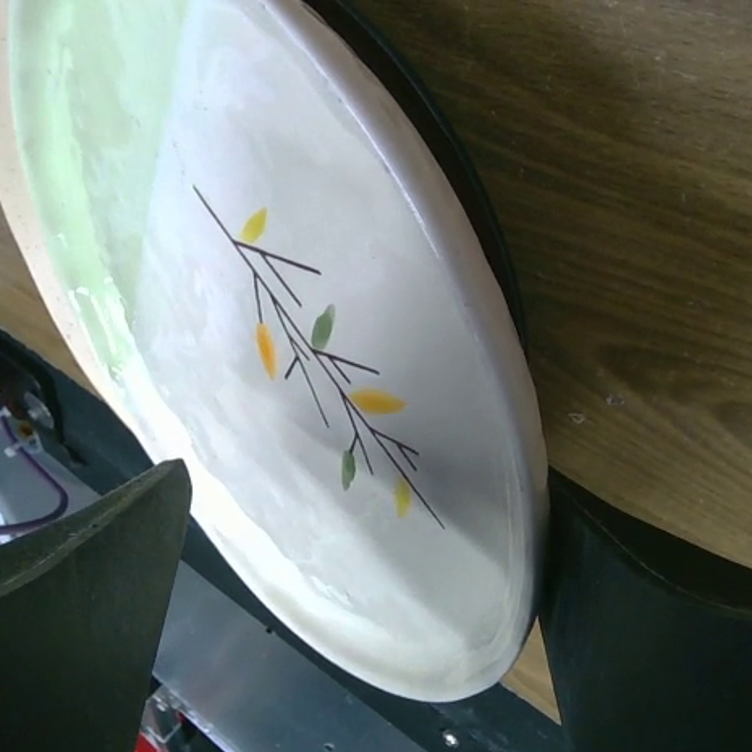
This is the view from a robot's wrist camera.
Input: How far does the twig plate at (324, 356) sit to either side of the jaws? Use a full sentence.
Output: I need to move sideways to line up with the twig plate at (324, 356), and the move is 0.5 cm to the left.
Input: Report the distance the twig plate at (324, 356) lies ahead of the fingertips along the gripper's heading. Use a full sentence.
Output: The gripper's remaining advance to be level with the twig plate at (324, 356) is 1.7 cm.
